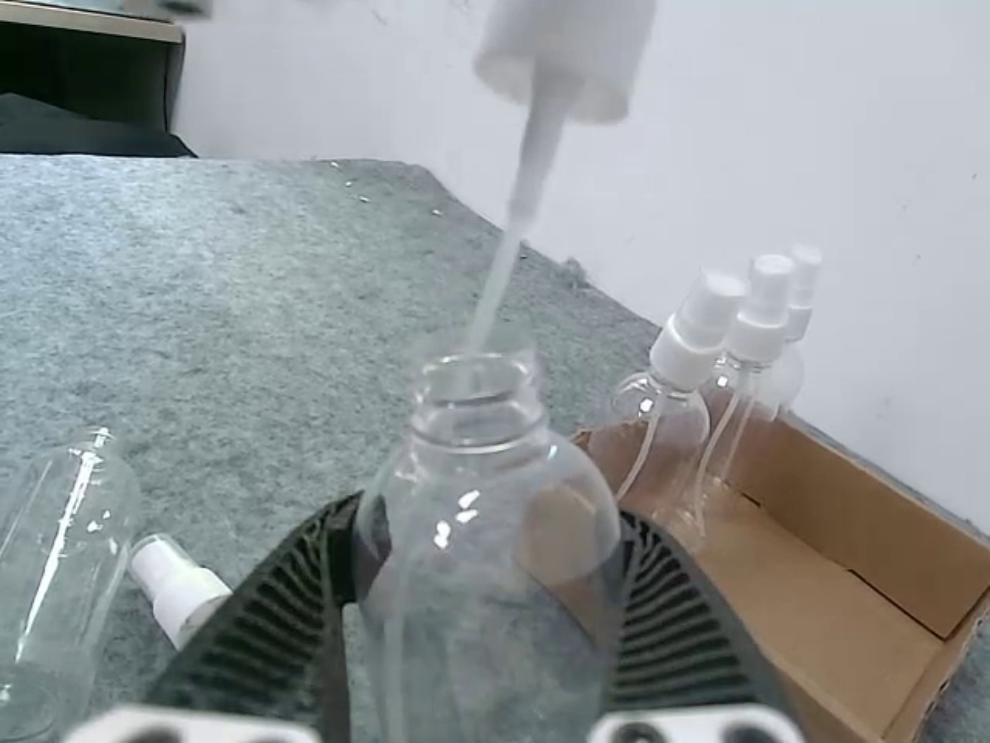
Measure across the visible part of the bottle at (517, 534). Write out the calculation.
Physical size: about 4.1 cm
Opposite edges: (354, 539), (619, 532)
Size in the image = sqrt((619 - 354)^2 + (539 - 532)^2) = 265 px
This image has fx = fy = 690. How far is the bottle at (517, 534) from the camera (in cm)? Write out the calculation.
Depth = focal length * physical size / size in the image = 690 * 4.1 / 265 = 10.7 cm
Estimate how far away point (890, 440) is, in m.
0.448
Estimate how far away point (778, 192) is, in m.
0.467
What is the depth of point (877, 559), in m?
0.338
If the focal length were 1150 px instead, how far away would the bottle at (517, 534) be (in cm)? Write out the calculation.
Depth = focal length * physical size / size in the image = 1150 * 4.1 / 265 = 17.8 cm
